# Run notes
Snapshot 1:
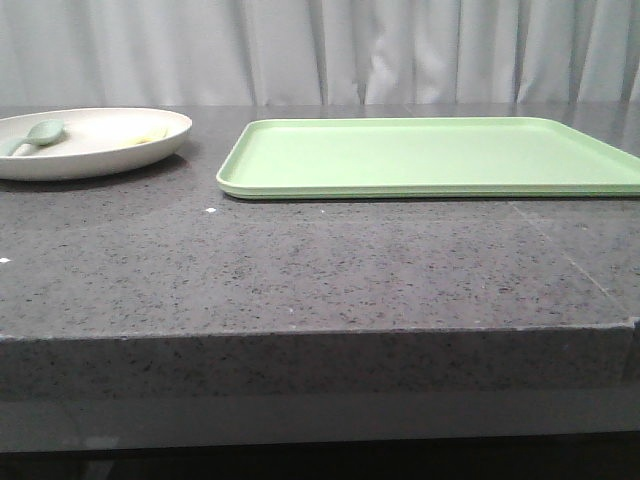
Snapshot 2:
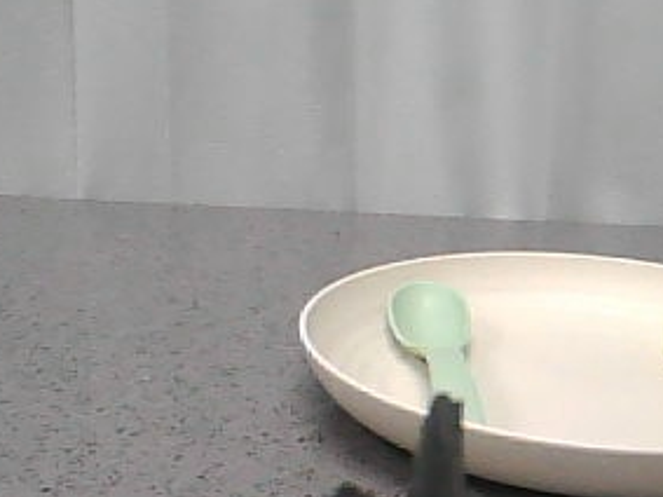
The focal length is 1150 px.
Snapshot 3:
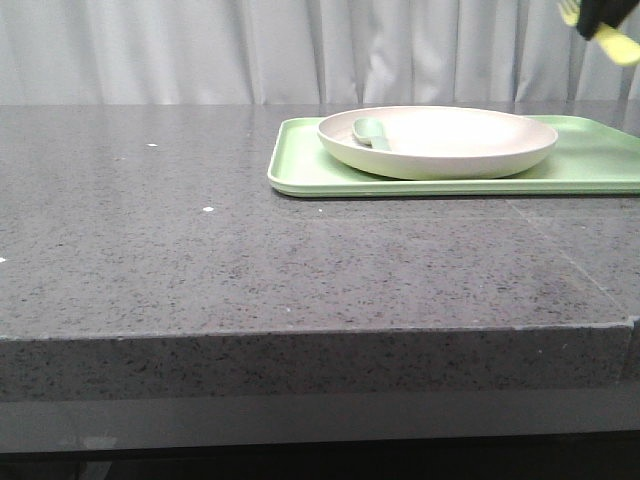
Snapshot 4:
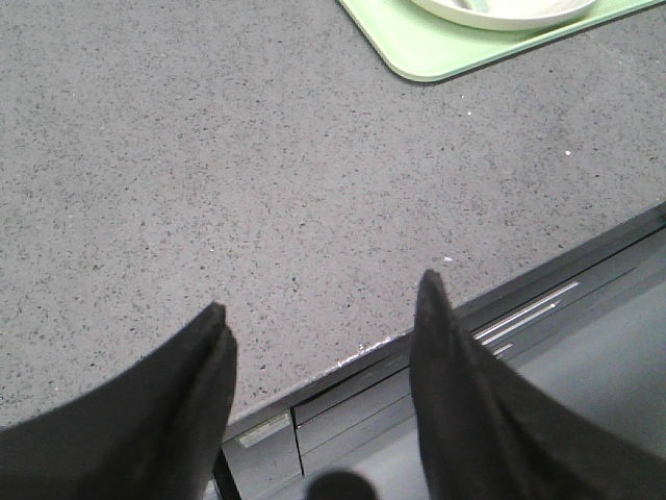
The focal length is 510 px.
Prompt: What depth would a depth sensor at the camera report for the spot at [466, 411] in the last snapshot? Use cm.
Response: 8.9 cm

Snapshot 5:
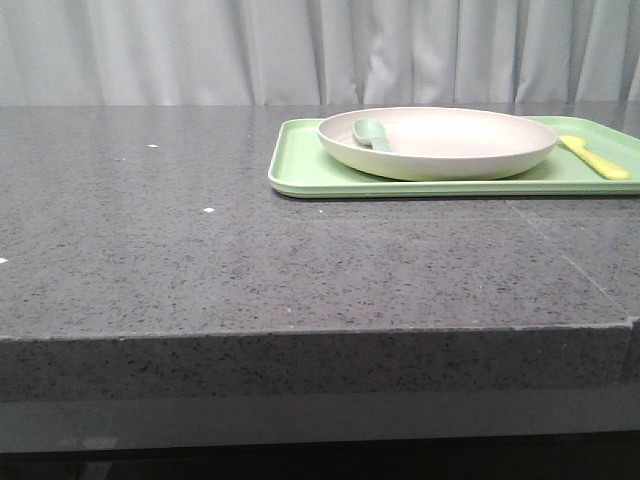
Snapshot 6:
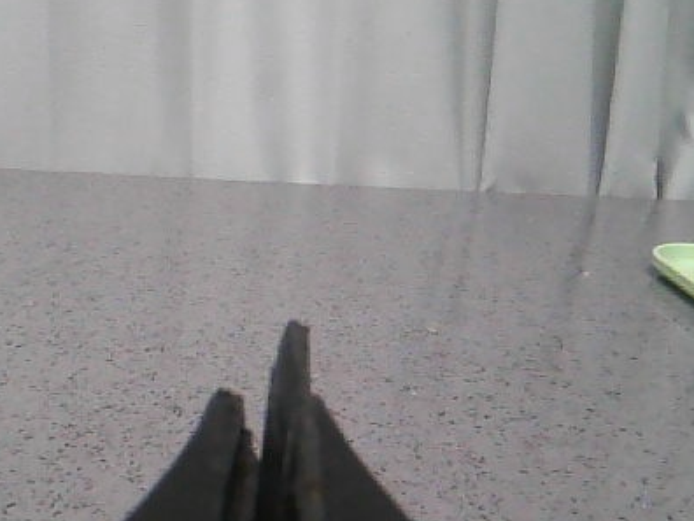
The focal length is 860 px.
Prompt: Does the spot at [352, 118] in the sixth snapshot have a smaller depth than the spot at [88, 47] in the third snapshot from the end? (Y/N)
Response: N

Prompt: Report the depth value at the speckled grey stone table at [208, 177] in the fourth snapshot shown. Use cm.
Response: 37.2 cm

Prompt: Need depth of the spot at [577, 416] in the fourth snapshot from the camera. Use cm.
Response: 7.6 cm

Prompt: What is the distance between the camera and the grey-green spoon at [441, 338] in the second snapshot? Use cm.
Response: 47.6 cm

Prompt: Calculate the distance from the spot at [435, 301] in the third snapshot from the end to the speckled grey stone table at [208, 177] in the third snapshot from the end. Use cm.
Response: 28.6 cm

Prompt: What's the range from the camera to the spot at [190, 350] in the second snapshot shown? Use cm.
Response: 50.7 cm

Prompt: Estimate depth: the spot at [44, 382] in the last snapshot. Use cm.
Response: 36.2 cm

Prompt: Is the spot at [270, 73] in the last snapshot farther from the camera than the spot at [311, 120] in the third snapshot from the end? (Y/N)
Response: Y

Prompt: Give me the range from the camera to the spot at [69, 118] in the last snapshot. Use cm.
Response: 72.6 cm

